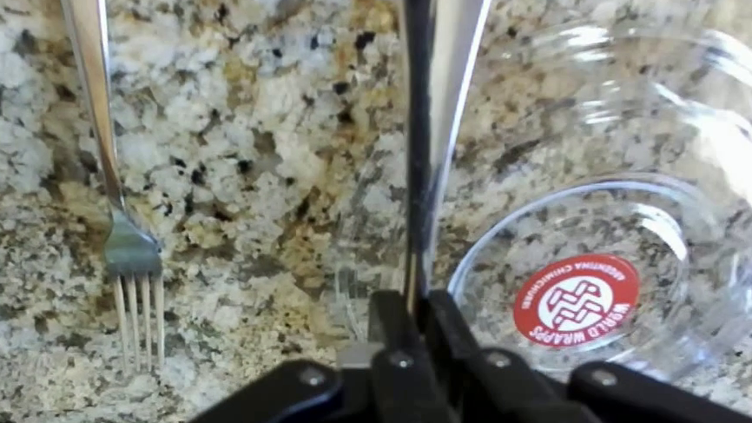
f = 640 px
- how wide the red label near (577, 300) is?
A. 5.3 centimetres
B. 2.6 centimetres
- A.
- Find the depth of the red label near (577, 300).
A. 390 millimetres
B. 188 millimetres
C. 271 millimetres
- C.
